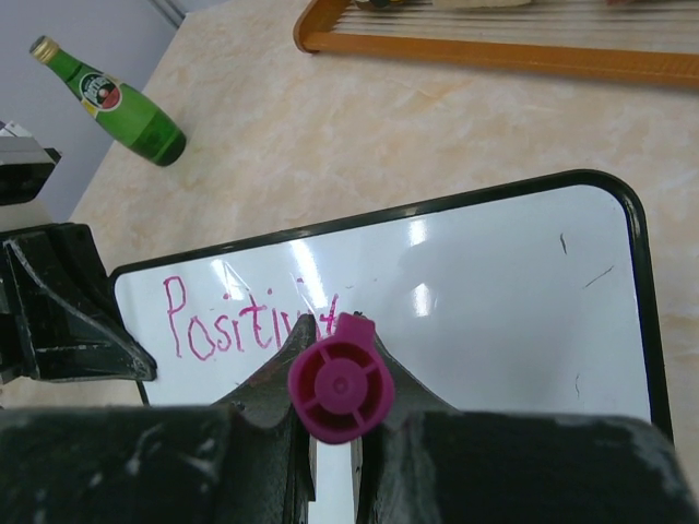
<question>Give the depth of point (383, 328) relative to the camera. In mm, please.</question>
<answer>Roughly 199 mm from the viewpoint.</answer>
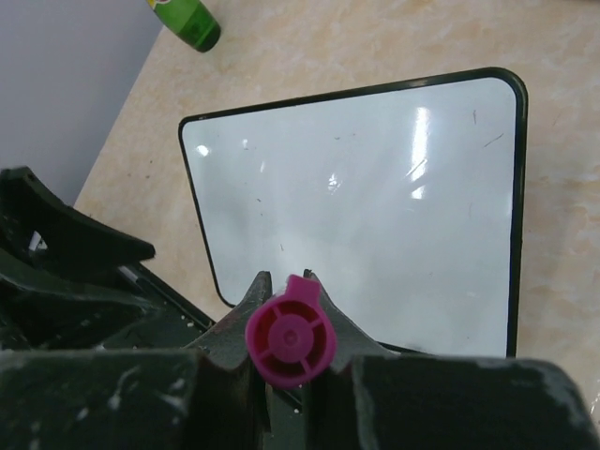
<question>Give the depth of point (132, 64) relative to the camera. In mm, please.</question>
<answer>Roughly 788 mm from the viewpoint.</answer>
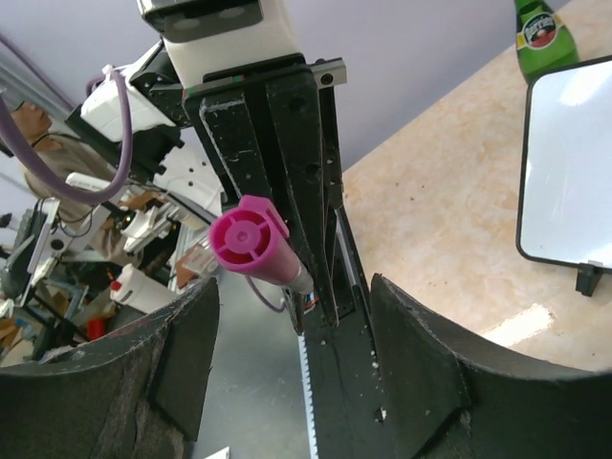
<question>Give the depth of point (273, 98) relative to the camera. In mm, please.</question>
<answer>Roughly 161 mm from the viewpoint.</answer>
